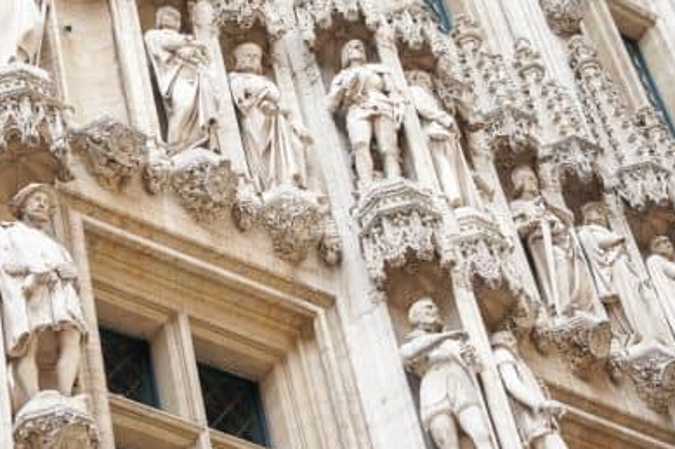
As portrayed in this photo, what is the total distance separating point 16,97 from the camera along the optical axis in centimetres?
1165

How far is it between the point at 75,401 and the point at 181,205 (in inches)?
93.7

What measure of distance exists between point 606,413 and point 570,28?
514cm

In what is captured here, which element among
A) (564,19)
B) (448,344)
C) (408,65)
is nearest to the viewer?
(448,344)

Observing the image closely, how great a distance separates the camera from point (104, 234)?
12041mm

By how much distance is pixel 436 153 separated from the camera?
549 inches

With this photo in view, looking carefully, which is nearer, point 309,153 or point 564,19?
point 309,153

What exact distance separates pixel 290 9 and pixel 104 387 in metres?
4.54

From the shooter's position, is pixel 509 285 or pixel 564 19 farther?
pixel 564 19

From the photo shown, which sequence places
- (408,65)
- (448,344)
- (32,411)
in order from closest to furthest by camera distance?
(32,411) → (448,344) → (408,65)

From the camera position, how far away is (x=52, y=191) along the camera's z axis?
11689mm

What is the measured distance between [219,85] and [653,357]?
12.3 ft

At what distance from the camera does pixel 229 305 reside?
12.6m

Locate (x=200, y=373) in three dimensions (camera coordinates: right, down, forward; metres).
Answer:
(-0.85, 0.93, 12.65)

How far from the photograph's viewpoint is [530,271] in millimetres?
14610

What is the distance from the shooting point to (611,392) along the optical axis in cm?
1445

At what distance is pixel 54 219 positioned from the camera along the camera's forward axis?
38.2 feet

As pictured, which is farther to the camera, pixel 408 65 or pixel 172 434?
pixel 408 65

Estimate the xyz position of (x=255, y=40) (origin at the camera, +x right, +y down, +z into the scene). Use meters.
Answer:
(-0.58, -1.30, 14.34)

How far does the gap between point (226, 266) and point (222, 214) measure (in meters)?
0.36

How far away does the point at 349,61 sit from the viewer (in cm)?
1419

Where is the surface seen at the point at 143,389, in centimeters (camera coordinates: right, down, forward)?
(-116, 98, 1213)

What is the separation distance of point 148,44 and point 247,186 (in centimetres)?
134
